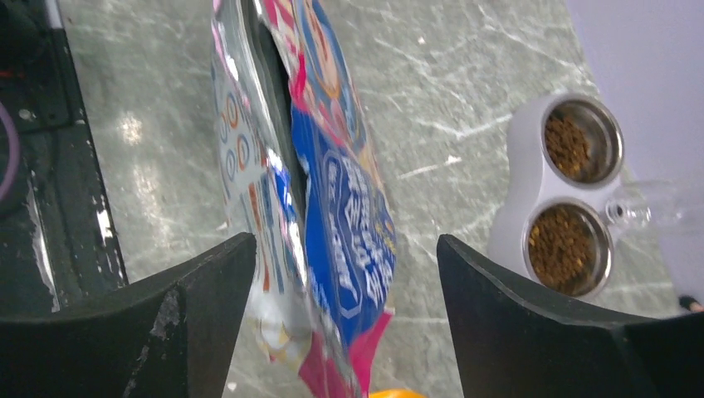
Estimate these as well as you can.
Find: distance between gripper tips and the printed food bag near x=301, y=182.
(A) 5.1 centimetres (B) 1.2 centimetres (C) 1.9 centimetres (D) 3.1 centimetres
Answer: D
